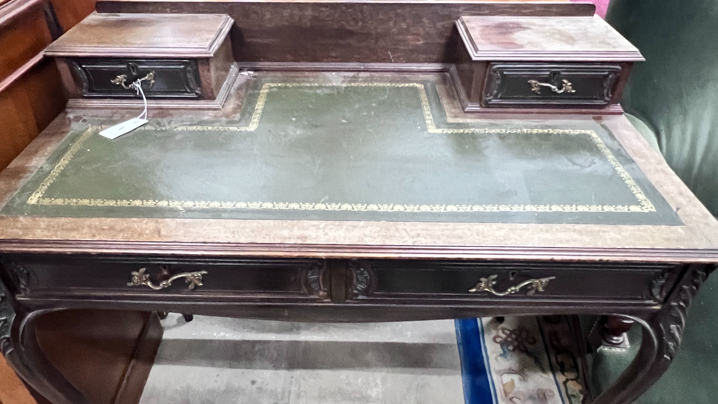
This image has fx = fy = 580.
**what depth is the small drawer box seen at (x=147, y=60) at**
roughly 975 mm

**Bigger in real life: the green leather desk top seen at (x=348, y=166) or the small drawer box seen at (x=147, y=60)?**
the green leather desk top

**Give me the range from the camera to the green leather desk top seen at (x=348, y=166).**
roughly 873 mm

